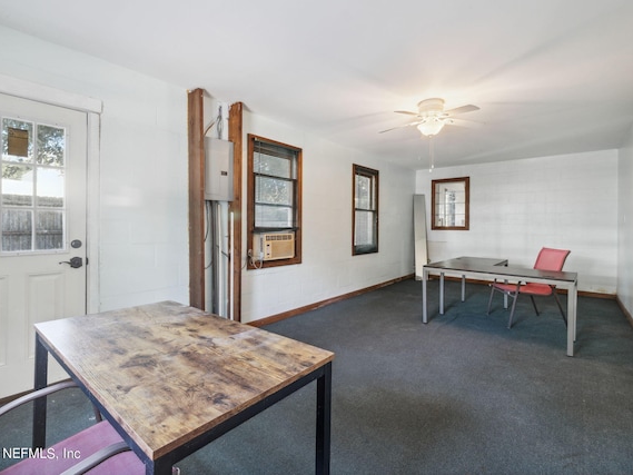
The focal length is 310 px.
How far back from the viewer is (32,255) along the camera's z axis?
85.5 inches

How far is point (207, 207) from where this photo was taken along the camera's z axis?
316 cm

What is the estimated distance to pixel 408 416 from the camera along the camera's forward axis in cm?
198

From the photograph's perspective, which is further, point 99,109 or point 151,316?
point 99,109

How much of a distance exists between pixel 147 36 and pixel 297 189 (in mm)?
2308

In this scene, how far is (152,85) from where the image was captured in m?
2.72

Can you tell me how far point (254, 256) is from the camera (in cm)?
363

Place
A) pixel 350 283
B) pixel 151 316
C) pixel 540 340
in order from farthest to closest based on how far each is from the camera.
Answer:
pixel 350 283 > pixel 540 340 > pixel 151 316

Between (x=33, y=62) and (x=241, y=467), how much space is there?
2.88 meters

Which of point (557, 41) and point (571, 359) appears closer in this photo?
point (557, 41)

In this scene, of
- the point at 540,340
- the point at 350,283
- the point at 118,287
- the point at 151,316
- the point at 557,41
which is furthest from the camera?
the point at 350,283

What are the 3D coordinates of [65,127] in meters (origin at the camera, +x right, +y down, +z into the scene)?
(-1.85, -0.81, 2.29)

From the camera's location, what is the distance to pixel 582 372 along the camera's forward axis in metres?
2.57

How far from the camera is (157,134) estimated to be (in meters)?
2.75

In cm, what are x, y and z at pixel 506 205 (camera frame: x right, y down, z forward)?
(359, -61, 597)

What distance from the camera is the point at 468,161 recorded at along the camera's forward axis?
6066 mm

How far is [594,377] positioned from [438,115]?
2.56 meters

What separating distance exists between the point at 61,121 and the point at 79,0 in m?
0.87

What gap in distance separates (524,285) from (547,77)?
238cm

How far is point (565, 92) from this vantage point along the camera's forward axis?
9.64 feet

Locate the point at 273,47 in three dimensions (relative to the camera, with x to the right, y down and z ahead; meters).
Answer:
(-0.31, -1.36, 2.24)

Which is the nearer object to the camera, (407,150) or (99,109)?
(99,109)

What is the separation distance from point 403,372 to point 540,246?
461cm
